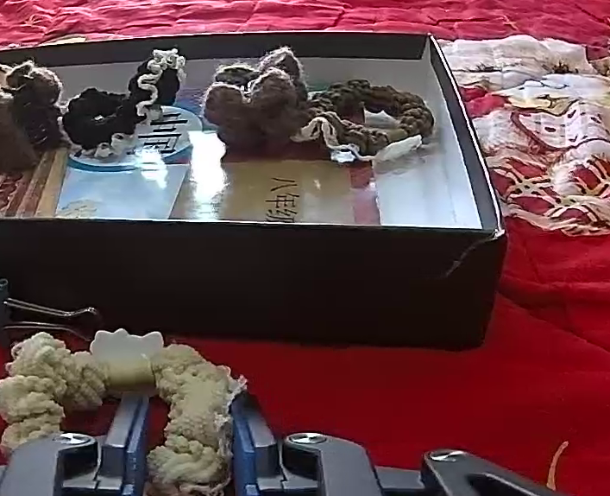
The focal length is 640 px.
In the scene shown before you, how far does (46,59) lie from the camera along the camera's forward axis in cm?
37.5

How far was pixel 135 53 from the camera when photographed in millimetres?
371

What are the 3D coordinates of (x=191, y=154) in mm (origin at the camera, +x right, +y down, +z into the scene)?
(-54, -45, 304)

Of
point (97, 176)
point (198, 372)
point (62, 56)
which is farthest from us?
point (62, 56)

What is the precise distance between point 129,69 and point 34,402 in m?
0.284

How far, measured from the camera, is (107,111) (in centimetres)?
32.3

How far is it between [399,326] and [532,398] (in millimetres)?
46

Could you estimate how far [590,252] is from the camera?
23.5 centimetres

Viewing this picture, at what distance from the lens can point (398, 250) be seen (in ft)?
0.581

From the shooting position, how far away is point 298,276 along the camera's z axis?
18.5cm

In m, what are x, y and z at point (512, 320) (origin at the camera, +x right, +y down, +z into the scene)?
(0.069, 0.023, 0.204)

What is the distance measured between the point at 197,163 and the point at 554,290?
0.168 m

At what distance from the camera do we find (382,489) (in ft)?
0.266

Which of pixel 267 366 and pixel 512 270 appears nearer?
pixel 267 366

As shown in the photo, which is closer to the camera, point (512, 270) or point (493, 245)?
point (493, 245)

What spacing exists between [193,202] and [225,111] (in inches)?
1.89

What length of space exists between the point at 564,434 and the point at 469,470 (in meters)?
0.094

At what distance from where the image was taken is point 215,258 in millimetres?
184

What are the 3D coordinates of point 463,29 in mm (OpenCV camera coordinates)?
(135, -176, 497)

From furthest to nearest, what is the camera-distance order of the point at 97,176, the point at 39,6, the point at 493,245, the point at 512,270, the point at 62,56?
the point at 39,6, the point at 62,56, the point at 97,176, the point at 512,270, the point at 493,245

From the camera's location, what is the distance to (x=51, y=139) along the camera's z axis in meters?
0.313

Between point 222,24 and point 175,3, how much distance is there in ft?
0.289

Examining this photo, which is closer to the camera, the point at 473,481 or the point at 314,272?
the point at 473,481
